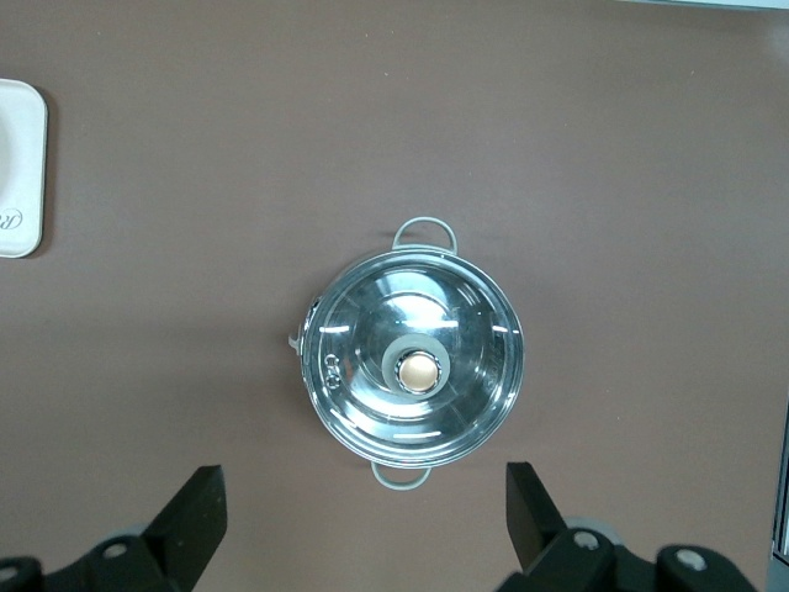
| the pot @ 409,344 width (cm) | 24.6 |
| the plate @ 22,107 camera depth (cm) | 59.6 |
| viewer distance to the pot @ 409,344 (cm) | 48.5 |
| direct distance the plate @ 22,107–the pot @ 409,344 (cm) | 57.4 |
